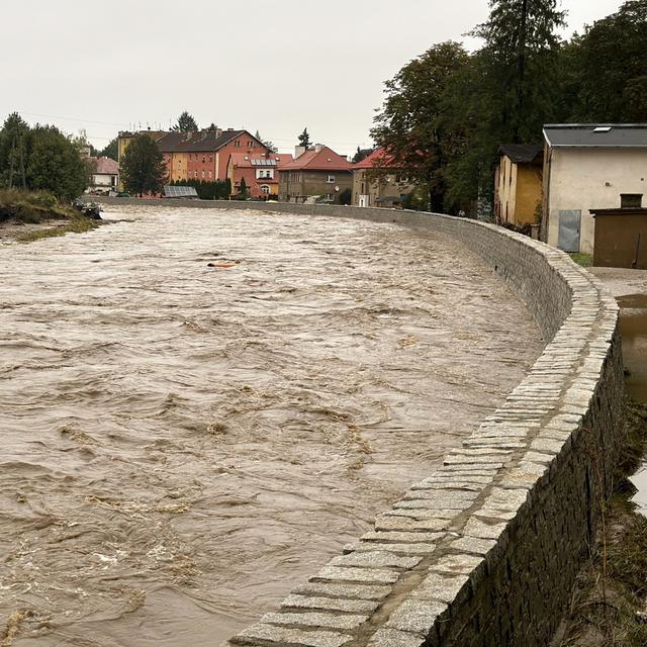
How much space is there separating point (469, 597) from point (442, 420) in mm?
7361

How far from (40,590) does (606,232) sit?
857 inches

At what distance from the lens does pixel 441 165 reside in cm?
6172

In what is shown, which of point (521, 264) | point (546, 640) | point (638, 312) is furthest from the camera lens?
point (521, 264)

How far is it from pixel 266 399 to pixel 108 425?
202 cm

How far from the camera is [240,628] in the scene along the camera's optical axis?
6.17 m

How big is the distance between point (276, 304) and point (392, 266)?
32.7 ft

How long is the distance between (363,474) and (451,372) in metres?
4.93

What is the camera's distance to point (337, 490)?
28.8 feet

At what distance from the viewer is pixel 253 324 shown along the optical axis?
1823 centimetres

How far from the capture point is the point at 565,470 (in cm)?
604

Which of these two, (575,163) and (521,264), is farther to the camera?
(575,163)

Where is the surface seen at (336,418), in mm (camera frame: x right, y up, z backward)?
(134, -1001, -11359)

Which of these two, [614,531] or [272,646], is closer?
[272,646]

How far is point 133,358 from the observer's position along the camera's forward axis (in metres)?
14.6

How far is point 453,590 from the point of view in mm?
3811

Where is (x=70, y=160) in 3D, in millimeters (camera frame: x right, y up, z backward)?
(-17007, 10964, -72062)

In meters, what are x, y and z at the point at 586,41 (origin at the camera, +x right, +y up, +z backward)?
(13.74, 14.68, -55.97)

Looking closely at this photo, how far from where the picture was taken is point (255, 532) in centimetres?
776

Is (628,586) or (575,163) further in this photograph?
(575,163)

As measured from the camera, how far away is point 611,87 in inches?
2098

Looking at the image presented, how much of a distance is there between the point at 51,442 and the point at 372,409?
3506 millimetres

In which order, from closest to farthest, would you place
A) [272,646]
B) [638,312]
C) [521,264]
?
[272,646], [638,312], [521,264]
